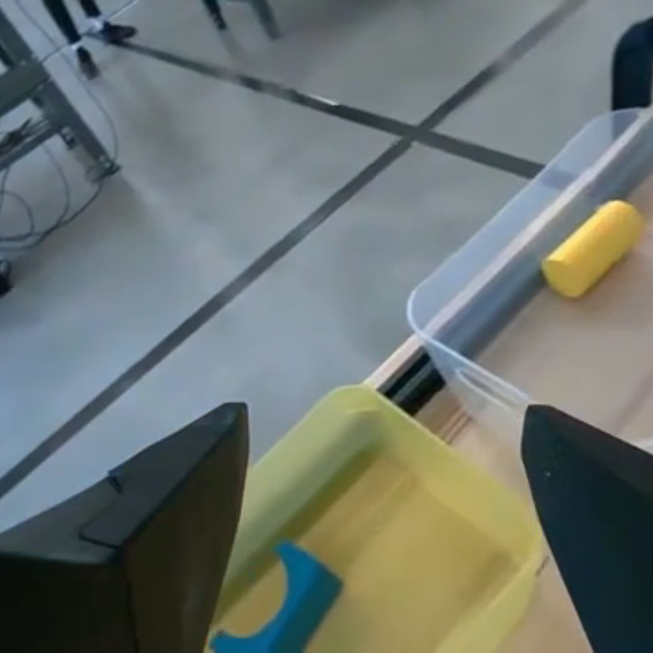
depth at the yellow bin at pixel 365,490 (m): 0.333
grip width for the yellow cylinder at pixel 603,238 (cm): 3.0
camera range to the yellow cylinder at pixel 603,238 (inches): 14.0
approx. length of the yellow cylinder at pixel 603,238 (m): 0.069
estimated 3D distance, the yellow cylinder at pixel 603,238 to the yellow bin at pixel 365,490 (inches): 8.2
